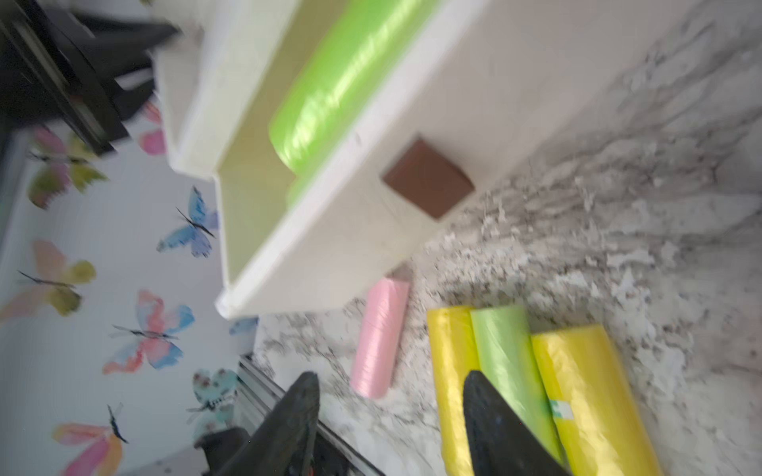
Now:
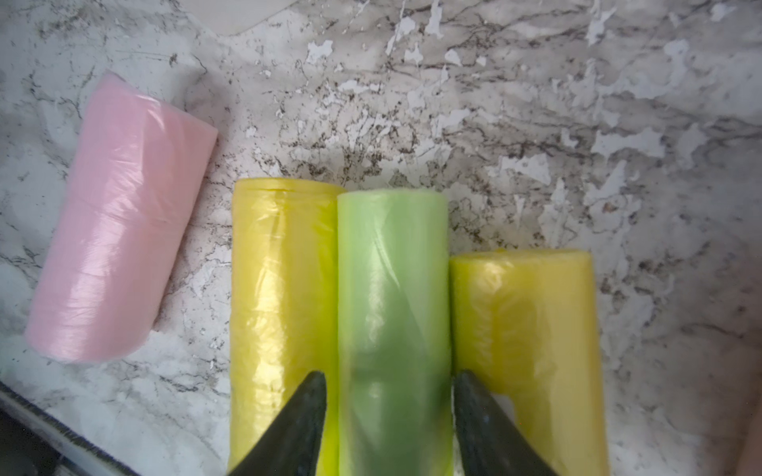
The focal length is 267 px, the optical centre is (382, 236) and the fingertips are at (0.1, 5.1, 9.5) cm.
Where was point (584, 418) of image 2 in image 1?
[614, 413]
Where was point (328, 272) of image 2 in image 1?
[471, 346]
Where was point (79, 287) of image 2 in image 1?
[369, 361]
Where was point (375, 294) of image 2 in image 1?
[493, 354]
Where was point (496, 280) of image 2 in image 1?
[549, 345]
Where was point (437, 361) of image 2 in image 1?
[531, 389]
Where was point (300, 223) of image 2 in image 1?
[456, 326]
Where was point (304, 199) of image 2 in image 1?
[456, 315]
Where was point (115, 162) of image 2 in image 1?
[380, 307]
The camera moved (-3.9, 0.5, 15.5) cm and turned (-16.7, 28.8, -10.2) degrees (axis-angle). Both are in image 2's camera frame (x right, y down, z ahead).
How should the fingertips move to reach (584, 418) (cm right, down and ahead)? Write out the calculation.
Match in image 1: (614, 413)
Lens distortion: small
Corrected for the turn = (614, 413) rotated by (16.7, -28.8, 10.2) degrees = (409, 310)
Parallax in x = 409 − 584 = -175 px
Pixels from centre = 409 − 382 = 27 px
Depth = (focal length × move right − pixels from centre × move ahead) / parallax = (267 × (-3.9) − 27 × 15.5) / (-175) = (-1041.3 − 418.5) / (-175) = -1459.8 / (-175) = 8.3 cm
Right of the camera ≈ 6.3 cm
Down from the camera ≈ 5.3 cm
Offset = (right, down, depth) − fingertips = (6.3, 5.3, 8.3) − (0.1, 5.1, 9.5) = (6.2, 0.2, -1.2) cm
Between the fingers? no
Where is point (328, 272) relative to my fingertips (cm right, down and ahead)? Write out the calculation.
Match in image 1: (471, 346)
Lens distortion: small, but non-square pixels can throw off triangulation
Depth ≈ 10.8 cm
Right of the camera = (x − centre x) × depth / focal length = (328 − 382) × 10.8 / 267 = -2.2 cm
Down from the camera = (y − centre y) × depth / focal length = (272 − 236) × 10.8 / 267 = 1.5 cm
Offset = (right, down, depth) − fingertips = (-2.2, 1.5, 10.8) − (0.1, 5.1, 9.5) = (-2.3, -3.6, 1.3) cm
Between the fingers? no
